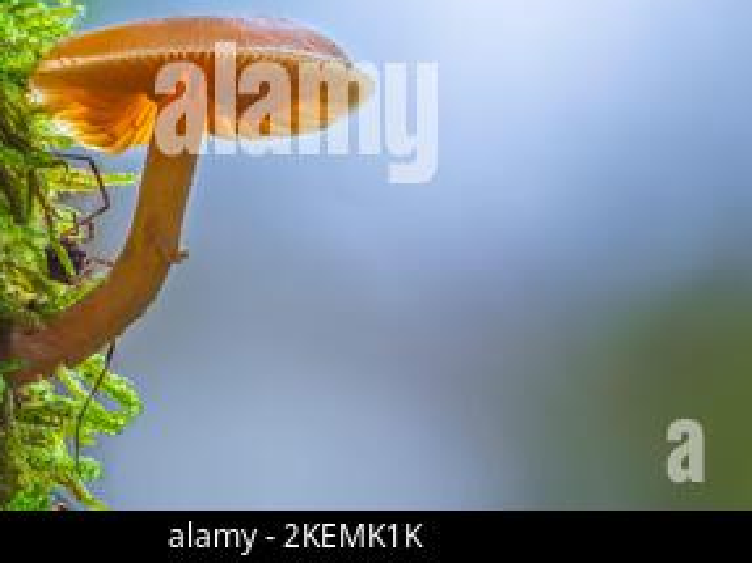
Input: Report the point-to-point distance between the orange mushroom cap at (145, 48) and pixel (35, 344). In millimeters, please. No need to be exact. Just the number.
Output: 24
Input: how far away is the mushroom stem from the camera in this shot
In millimeters, please. No need to be exact. Just the number.
Output: 134
Input: Can you tell how far the mushroom is from the camera, in millimeters? No need to be exact. Just the number.
Output: 144
Input: How far apart are pixel (169, 43) and the mushroom at (174, 129) in real space, point to point, in millimeters? No need to be exact. Just the number.
Output: 11
Input: I'd like the distance from the camera to the orange mushroom cap. In millimeters, please. No need to be exact. Just the number.
Output: 135
